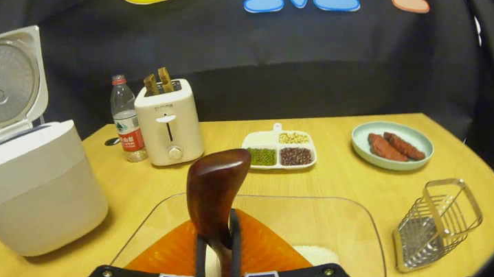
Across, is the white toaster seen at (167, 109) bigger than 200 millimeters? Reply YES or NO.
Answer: NO
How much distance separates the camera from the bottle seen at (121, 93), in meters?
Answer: 0.463 meters
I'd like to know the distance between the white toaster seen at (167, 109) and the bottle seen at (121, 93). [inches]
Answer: 5.2 inches
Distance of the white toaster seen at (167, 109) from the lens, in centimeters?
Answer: 42.9 centimeters
